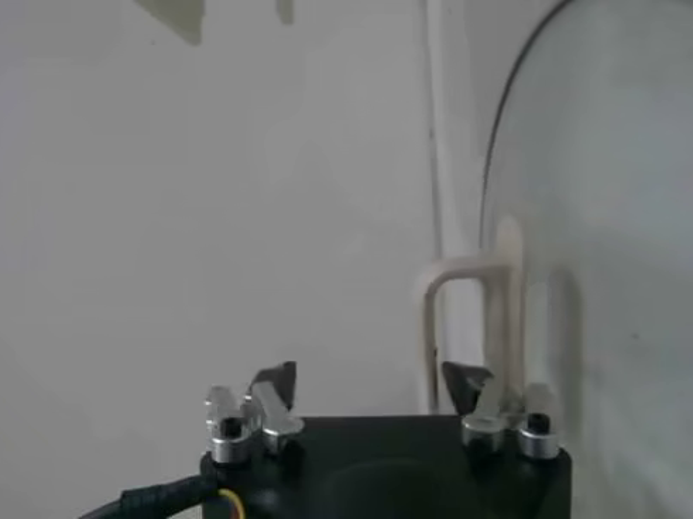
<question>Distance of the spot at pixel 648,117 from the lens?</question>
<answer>149 mm</answer>
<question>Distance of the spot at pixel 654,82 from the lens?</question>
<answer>145 mm</answer>
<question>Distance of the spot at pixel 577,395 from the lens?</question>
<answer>212 mm</answer>
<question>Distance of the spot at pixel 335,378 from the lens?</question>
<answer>583 mm</answer>
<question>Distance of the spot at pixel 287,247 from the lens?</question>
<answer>571 mm</answer>
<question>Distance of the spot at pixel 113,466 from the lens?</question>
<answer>617 mm</answer>
